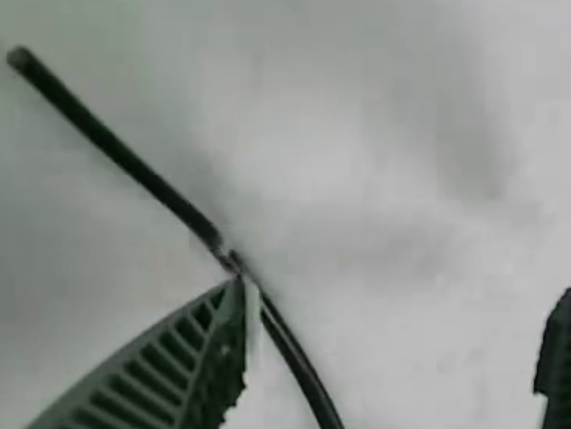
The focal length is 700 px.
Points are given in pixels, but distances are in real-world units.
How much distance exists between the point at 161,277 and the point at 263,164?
3.3cm

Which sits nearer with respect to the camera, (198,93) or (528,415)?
(198,93)

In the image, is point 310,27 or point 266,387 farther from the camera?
point 266,387

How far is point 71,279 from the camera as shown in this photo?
14.9cm

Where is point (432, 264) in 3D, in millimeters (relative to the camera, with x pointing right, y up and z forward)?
(31, -10, 147)

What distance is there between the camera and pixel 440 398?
0.158 meters

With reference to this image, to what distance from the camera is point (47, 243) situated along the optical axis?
14.7cm

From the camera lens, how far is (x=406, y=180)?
0.463ft

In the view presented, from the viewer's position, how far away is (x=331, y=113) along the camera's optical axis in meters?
0.137

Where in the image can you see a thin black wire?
(126, 163)

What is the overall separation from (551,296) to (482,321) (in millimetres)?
15

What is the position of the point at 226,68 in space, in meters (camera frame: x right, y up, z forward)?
(-0.011, 0.028, 0.134)

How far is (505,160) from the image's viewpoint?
13.9cm

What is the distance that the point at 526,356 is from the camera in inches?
6.09

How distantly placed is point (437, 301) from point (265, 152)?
0.160 ft

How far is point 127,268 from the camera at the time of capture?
0.487 ft

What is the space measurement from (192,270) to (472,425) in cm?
7.2
